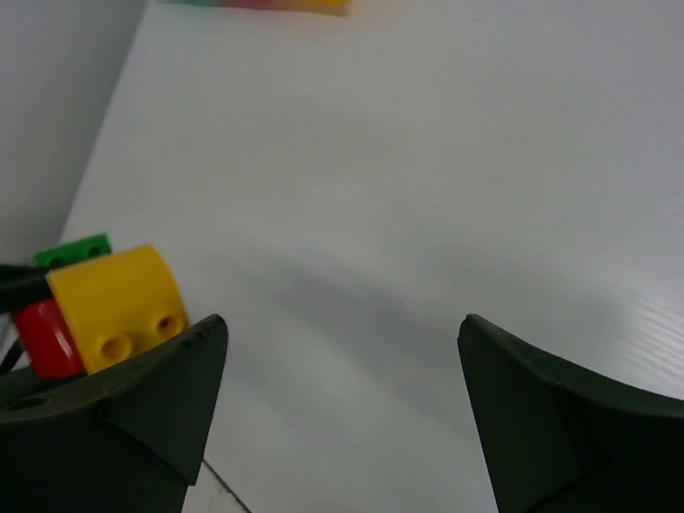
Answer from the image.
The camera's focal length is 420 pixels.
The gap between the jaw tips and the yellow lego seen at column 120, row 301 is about 75 mm.
